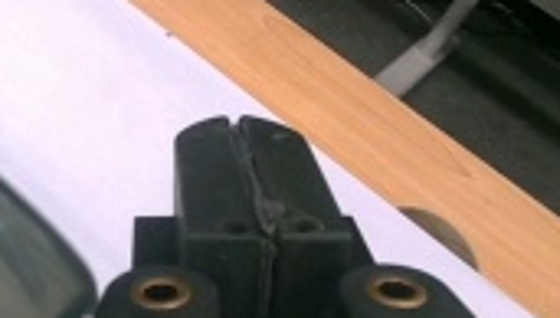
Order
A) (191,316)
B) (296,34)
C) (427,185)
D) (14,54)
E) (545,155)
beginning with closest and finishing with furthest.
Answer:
1. (191,316)
2. (14,54)
3. (427,185)
4. (296,34)
5. (545,155)

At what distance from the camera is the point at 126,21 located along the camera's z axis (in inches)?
12.59

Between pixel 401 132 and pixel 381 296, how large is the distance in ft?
1.044

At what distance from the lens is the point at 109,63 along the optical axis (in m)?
0.298

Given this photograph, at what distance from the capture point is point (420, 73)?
1.634m

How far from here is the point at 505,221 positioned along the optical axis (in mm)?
374

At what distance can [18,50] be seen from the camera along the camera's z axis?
28.1 centimetres

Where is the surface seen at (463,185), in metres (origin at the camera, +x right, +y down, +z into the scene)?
(0.091, 0.013, 0.379)

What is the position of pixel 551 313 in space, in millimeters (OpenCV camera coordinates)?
(120, 69, 345)

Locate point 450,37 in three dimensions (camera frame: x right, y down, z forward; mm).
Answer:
(375, -274, 1667)

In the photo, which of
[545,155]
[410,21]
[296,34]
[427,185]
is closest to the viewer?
[427,185]

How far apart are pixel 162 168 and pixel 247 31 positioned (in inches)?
5.44

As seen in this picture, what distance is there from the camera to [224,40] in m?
0.373

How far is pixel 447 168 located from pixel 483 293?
0.302 ft

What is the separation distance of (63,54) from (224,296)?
23.5 centimetres

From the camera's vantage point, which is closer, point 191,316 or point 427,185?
point 191,316

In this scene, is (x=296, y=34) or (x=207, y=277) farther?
(x=296, y=34)

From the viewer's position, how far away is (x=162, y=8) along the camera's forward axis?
1.216 feet

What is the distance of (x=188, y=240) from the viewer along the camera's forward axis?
80 millimetres

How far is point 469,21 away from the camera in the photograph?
1928 millimetres

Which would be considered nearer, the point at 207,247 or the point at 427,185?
the point at 207,247

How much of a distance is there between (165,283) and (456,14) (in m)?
1.606
